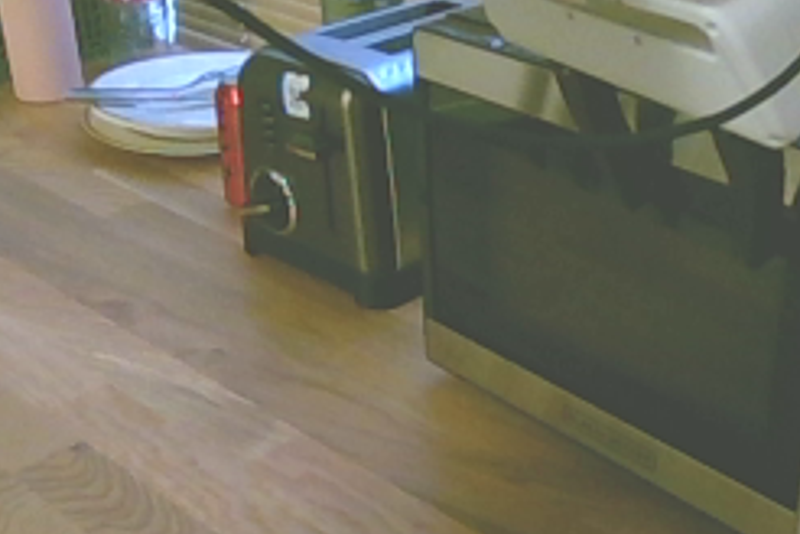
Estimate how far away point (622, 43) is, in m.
0.547
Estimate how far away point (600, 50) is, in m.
0.566
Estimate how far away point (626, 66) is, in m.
0.558
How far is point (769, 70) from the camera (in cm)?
47.6
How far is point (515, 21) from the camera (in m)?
0.611
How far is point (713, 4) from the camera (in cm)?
46.4
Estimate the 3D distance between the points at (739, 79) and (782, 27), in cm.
2.9
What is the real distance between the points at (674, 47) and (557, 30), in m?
0.084
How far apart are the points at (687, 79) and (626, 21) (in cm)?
3.7
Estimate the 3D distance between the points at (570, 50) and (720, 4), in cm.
13.4
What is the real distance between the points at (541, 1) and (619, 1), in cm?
5.8
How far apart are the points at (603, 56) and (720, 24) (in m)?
0.105
